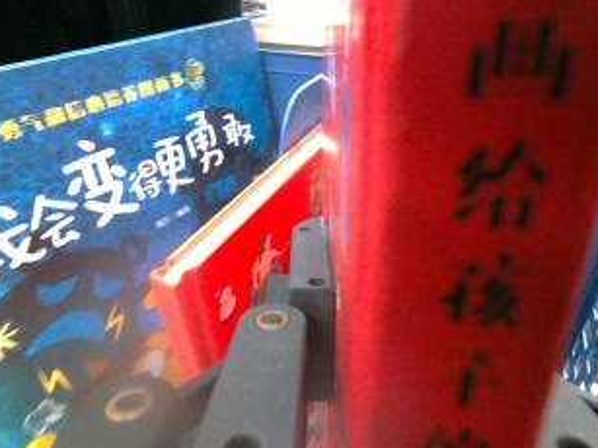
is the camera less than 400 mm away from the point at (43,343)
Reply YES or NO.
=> YES
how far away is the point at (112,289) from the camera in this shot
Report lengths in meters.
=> Approximately 0.217 m
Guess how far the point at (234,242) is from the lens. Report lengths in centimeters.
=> Approximately 14.7 cm
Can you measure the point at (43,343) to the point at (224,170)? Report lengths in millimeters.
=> Approximately 131 mm
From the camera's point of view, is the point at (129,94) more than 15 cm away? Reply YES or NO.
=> YES
